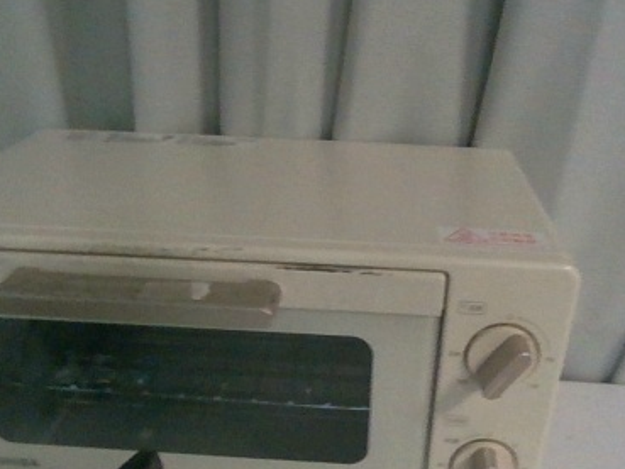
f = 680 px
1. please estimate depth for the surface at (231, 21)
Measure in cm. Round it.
about 46cm
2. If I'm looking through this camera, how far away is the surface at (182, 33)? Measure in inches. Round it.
about 19in
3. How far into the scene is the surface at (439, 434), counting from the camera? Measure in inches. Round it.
about 14in
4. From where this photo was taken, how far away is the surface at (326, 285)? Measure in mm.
about 315mm
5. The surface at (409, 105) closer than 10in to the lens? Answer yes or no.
no
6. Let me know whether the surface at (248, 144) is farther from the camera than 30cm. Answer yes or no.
yes
